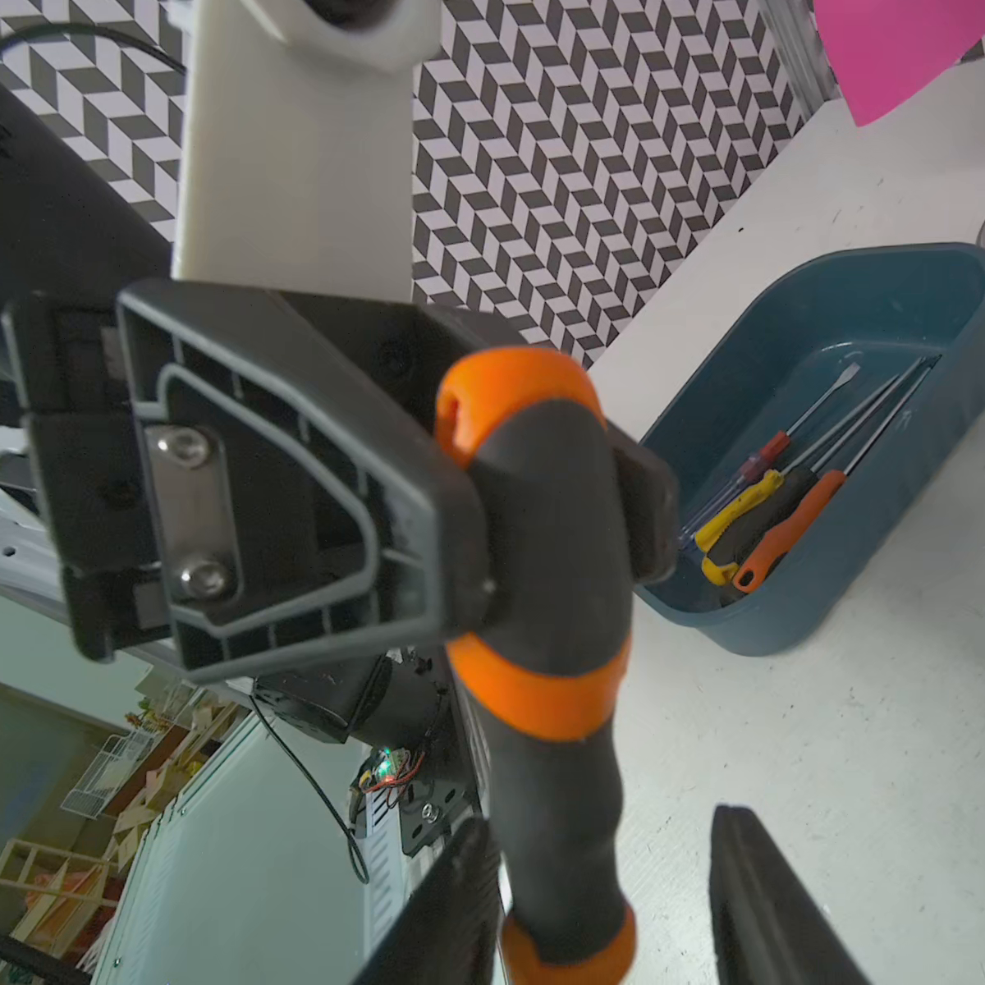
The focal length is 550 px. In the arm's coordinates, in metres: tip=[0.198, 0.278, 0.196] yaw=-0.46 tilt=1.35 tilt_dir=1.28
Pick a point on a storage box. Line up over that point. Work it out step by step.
Storage box: pixel (845, 539)
Spot straight below the gripper: (570, 826)
Gap right in the image ≈ 0.054 m
Gap up in the image ≈ 0.148 m
Image right, in the arm's axes = (cos(yaw), sin(yaw)) = (cos(-0.46), sin(-0.46)) = (0.896, -0.444)
Image up, in the arm's axes = (-sin(yaw), cos(yaw)) = (0.444, 0.896)
Move = gap right * image right + gap up * image up = 0.054 * (0.896, -0.444) + 0.148 * (0.444, 0.896) = (0.114, 0.109) m
Target = tip + move = (0.198, 0.278) + (0.114, 0.109) = (0.312, 0.387) m
Length of the move = sqrt(0.114^2 + 0.109^2) = 0.158 m
Already lined up (within 0.02 m)? 0.158 >= 0.02, so no
